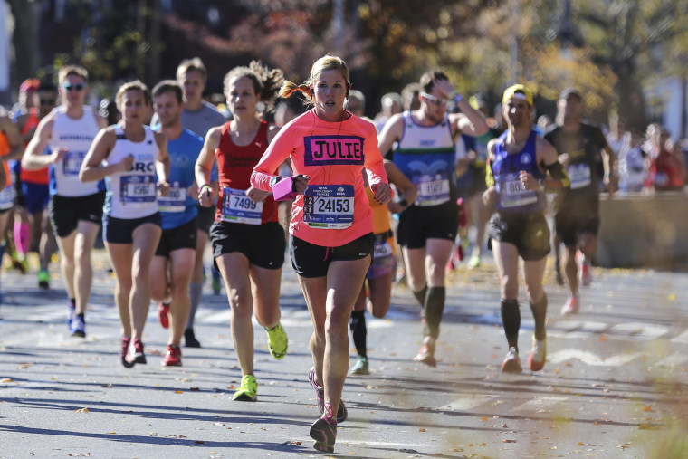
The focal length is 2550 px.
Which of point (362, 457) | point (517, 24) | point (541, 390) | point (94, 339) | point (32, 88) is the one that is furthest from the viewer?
point (517, 24)

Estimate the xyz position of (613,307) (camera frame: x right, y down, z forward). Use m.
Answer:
(2.75, 0.79, 26.03)

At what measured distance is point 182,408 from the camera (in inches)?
571

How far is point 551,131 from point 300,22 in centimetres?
4715

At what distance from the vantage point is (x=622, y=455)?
12.1 metres

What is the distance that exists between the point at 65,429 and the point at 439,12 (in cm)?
5817

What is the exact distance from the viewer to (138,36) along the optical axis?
5603 cm

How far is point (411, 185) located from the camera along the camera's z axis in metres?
16.9

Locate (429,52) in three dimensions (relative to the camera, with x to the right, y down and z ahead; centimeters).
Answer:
(242, -503, 7237)

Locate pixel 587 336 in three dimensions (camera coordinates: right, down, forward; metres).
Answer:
(2.07, 0.91, 21.70)

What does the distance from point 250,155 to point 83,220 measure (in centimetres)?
544

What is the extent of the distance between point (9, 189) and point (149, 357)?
535 centimetres

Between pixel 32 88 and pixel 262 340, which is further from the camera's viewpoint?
pixel 32 88

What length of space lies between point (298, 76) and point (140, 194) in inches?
2034

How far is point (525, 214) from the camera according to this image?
57.1ft

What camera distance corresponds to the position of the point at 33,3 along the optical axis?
44844 millimetres

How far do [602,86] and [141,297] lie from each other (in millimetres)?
59640

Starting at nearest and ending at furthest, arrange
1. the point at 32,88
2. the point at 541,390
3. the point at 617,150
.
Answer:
1. the point at 541,390
2. the point at 32,88
3. the point at 617,150

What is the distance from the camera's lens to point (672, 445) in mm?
6824

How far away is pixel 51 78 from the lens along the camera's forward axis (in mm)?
55219

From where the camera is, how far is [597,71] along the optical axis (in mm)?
77062

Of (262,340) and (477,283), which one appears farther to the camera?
(477,283)

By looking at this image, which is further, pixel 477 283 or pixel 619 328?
pixel 477 283
